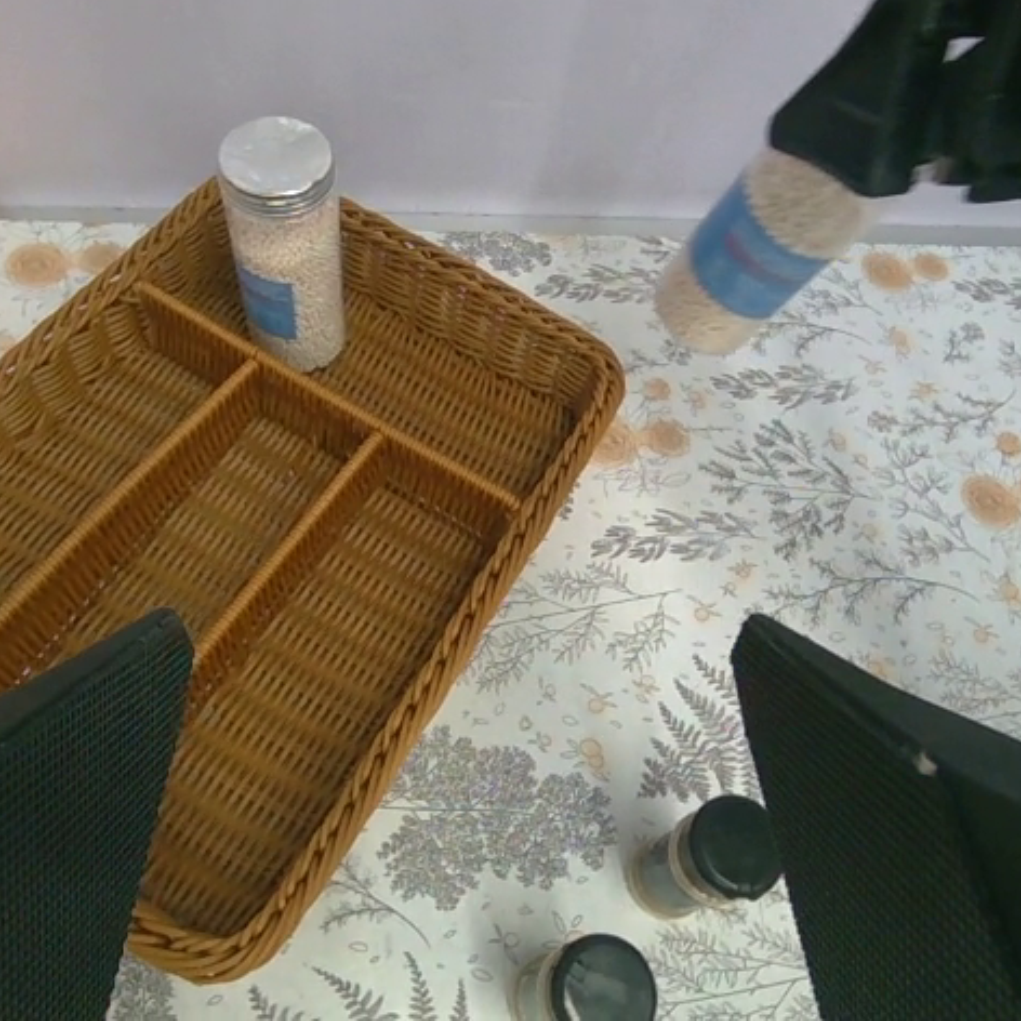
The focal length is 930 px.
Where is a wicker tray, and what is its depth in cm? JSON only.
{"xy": [146, 474], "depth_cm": 47.3}
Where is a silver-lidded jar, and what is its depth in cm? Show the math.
Position in the image: (280, 193)
Edge pixels: (233, 251), (340, 237)
Size in the image = √((340 − 233)² + (251 − 237)²) = 108 px
True size ≈ 5.6 cm
Distance = focal length × true size / size in the image = 930 × 5.6 / 108 = 48.2 cm
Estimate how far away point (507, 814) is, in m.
0.474
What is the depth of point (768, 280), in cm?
43.3
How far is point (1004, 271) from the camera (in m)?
0.728
